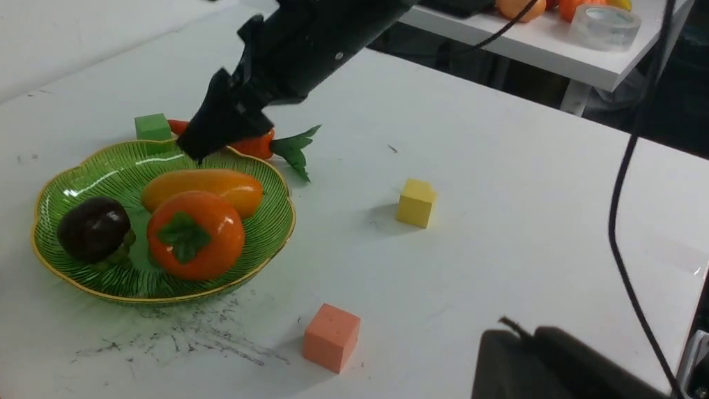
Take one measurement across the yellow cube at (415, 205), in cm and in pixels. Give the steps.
Actual size ≈ 4.8 cm
Edge pixels: (411, 224), (422, 181)
Size in the image = √((422 − 411)² + (224 − 181)²) = 44 px
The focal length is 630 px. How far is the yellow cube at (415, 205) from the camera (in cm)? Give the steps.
Distance from the camera = focal length × actual size ÷ size in the image = 630 × 4.8 ÷ 44 = 68.7 cm
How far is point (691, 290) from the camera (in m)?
0.624
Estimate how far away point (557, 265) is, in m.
0.642
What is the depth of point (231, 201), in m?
0.609
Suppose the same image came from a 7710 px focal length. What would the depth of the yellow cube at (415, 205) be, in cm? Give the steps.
Distance from the camera = focal length × actual size ÷ size in the image = 7710 × 4.8 ÷ 44 = 841.1 cm
